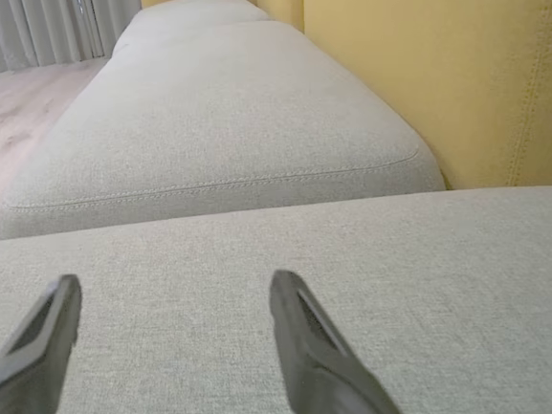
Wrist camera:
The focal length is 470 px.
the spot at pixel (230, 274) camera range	30 cm
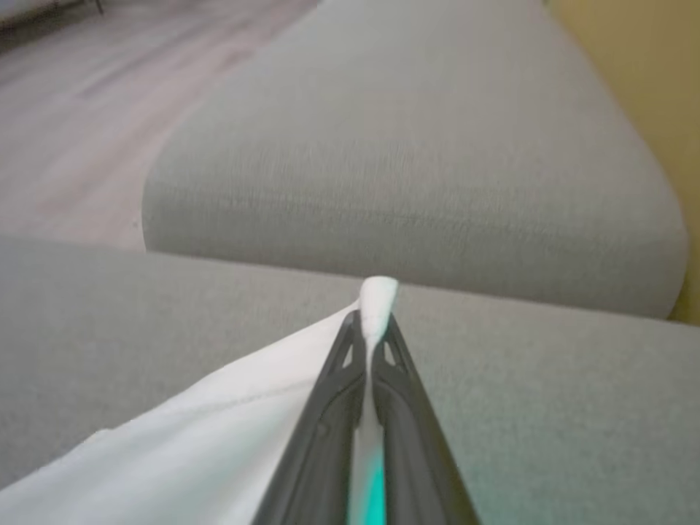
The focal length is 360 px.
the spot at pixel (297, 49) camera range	55 cm
